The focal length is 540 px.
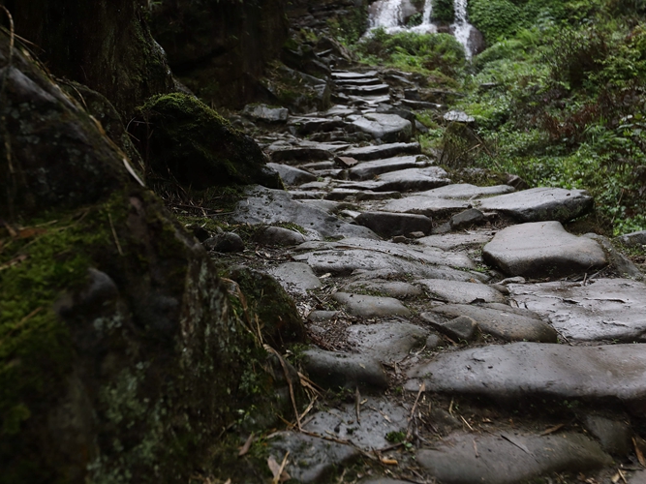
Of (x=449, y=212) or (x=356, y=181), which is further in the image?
(x=356, y=181)

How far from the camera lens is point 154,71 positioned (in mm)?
4430

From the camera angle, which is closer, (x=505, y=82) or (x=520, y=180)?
(x=520, y=180)

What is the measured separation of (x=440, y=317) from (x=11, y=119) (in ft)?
5.94

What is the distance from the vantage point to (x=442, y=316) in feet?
7.94

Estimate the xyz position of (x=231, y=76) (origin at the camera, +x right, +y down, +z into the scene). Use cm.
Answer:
(-138, -250, 815)

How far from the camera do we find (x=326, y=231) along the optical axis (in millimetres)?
4039

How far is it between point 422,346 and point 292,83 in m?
8.21

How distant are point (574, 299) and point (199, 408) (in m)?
2.23

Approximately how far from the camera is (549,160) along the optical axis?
22.3 feet

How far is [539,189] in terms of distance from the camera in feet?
17.1

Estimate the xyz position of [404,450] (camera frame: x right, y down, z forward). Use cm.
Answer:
(23, 59, 156)

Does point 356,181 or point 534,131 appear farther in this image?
point 534,131

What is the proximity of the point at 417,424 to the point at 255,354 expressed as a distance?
1.82 ft

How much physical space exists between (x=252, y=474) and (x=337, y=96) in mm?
10320

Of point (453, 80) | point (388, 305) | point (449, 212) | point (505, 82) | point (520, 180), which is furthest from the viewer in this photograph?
point (453, 80)

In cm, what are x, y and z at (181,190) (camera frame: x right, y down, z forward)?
(-106, -39, 399)

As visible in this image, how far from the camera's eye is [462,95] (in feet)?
40.9

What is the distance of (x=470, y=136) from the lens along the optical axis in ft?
26.9

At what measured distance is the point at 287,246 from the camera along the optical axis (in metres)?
3.52

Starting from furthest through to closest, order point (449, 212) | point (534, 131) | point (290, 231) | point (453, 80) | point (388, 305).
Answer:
point (453, 80)
point (534, 131)
point (449, 212)
point (290, 231)
point (388, 305)

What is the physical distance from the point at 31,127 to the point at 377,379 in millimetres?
1276

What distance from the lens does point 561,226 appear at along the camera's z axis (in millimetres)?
4135
